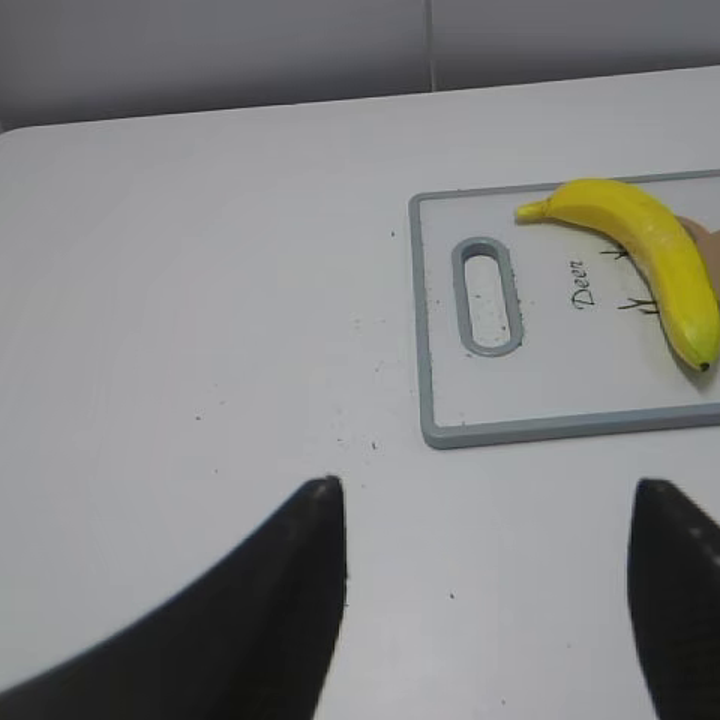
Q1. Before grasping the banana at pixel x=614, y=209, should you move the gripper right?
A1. Yes.

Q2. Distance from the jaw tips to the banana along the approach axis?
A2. 38.9 cm.

